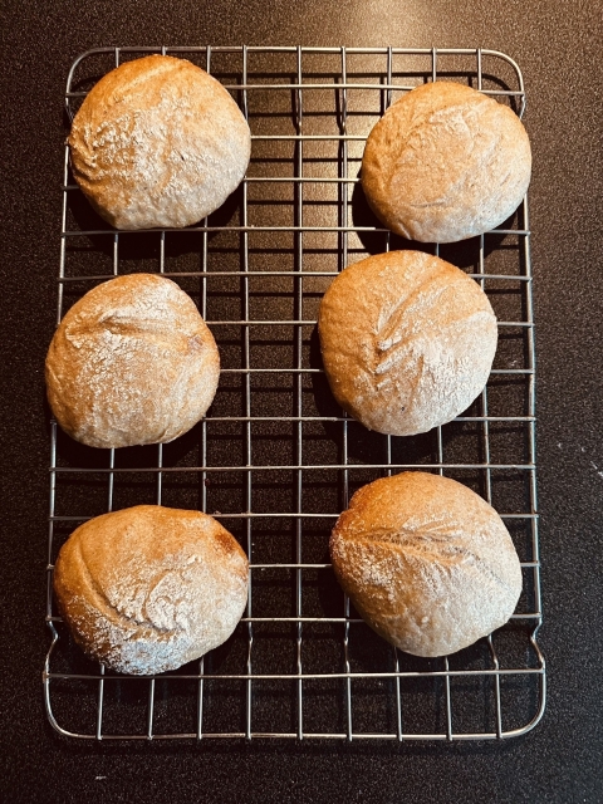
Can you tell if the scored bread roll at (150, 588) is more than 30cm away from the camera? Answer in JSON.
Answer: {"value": true}
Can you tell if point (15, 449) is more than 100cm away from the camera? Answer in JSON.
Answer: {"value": false}
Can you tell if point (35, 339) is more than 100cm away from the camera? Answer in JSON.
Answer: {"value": false}
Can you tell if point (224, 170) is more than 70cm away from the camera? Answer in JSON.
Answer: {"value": false}
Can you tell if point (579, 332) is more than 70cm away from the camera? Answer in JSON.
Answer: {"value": false}
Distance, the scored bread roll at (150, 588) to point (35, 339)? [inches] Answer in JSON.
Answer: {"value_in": 7}
